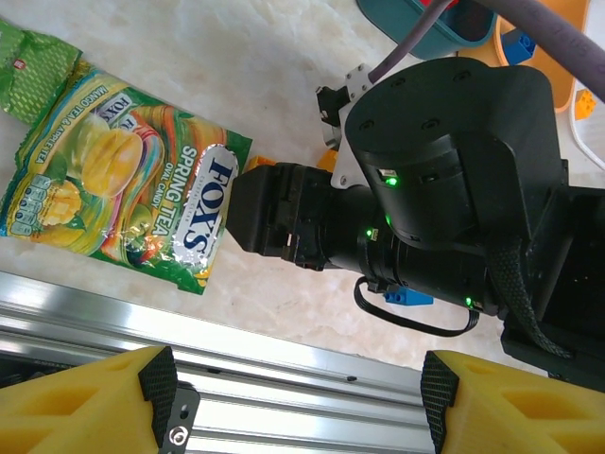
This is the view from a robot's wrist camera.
How much farther the point at [235, 247] is than the point at [341, 153] from the camera: 88 millimeters.
Of the point at [264, 251] and the point at [549, 222], nearest the camera position is the point at [549, 222].
The z-distance from the camera to the point at [247, 198] is 257 millimeters.
